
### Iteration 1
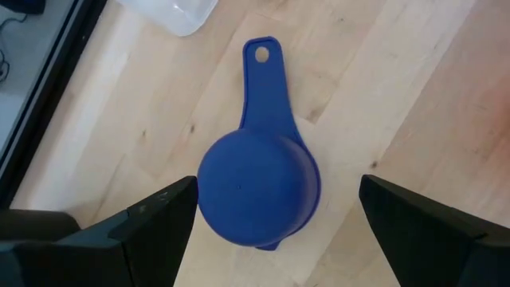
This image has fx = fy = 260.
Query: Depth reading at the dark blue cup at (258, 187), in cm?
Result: 14.2
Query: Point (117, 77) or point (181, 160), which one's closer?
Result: point (181, 160)
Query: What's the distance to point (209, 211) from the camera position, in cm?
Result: 15.2
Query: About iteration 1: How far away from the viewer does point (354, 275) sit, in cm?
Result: 16.3
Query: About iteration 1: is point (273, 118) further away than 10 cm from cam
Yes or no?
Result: Yes.

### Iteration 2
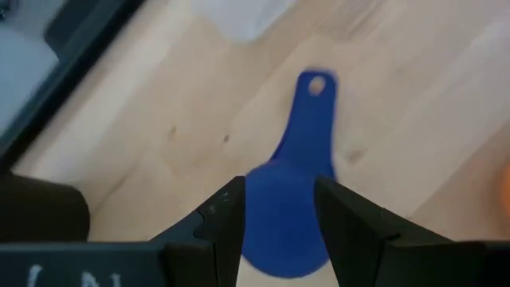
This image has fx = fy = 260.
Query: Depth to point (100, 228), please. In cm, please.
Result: 24.2
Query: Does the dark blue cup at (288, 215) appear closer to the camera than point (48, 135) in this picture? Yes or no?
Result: Yes.

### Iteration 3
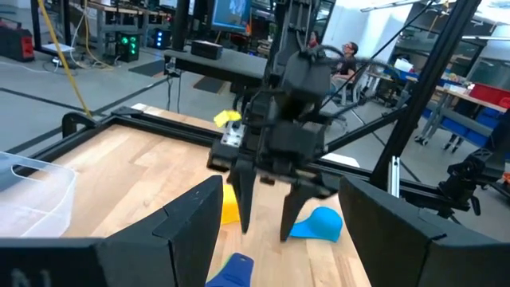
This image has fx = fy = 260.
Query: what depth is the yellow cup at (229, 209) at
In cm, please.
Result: 45.1
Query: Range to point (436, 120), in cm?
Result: 429.0
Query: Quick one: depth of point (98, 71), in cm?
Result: 378.2

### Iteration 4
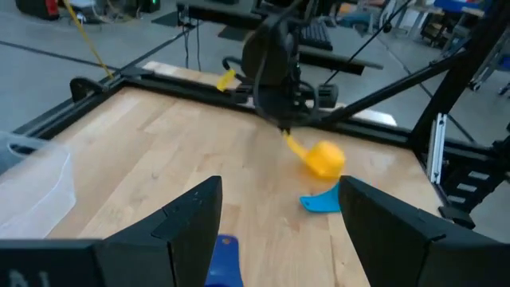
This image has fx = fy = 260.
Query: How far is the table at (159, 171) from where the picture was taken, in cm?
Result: 43.6

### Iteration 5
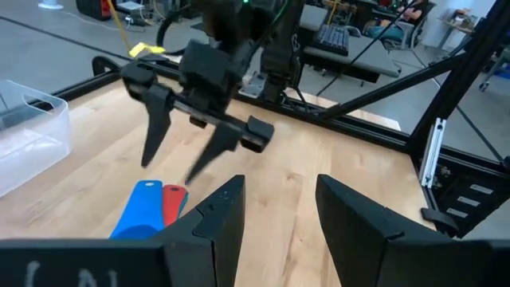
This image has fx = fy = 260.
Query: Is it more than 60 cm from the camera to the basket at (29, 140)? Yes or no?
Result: No.
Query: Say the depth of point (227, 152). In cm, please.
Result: 49.2
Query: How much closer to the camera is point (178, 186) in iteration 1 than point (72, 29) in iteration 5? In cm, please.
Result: 309.3

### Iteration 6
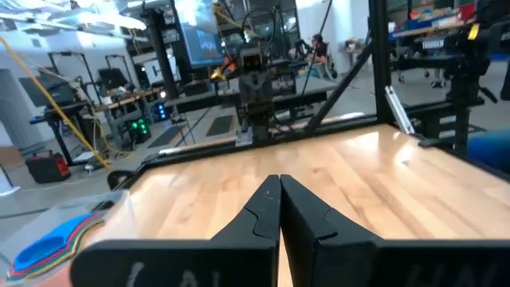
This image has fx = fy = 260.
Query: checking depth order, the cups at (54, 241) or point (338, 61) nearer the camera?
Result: cups at (54, 241)
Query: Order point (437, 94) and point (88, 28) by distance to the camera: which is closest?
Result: point (437, 94)
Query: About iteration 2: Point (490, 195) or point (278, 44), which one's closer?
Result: point (490, 195)
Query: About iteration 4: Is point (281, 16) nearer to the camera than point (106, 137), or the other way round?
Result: point (281, 16)
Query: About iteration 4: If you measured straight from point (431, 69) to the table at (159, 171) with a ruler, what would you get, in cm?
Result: 56.6
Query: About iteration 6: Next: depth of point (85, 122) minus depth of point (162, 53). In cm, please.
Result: 314.6
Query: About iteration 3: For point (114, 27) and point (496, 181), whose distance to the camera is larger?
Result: point (114, 27)
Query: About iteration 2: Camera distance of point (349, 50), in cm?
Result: 19.6
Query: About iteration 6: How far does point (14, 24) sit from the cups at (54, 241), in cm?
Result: 599.8
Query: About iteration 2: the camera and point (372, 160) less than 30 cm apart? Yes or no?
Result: Yes.
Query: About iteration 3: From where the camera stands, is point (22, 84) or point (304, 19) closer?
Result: point (304, 19)
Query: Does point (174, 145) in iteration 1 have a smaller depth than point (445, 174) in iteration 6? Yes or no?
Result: Yes.
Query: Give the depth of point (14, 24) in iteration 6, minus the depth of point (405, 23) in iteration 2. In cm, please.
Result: 418.3
